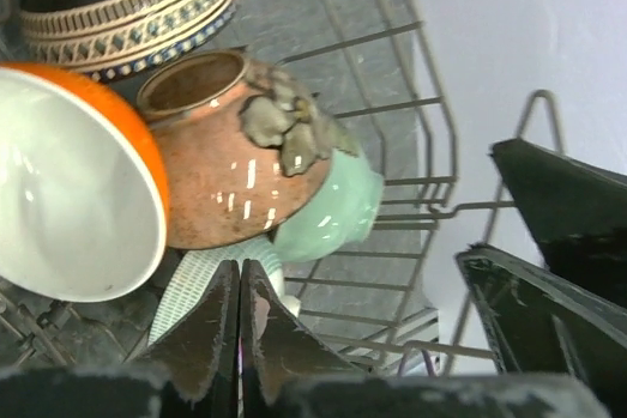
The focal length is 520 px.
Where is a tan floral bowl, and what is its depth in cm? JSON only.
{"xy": [247, 138], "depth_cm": 25.3}
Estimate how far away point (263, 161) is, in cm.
25.4
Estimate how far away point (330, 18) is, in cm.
55.8
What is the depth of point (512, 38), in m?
0.659
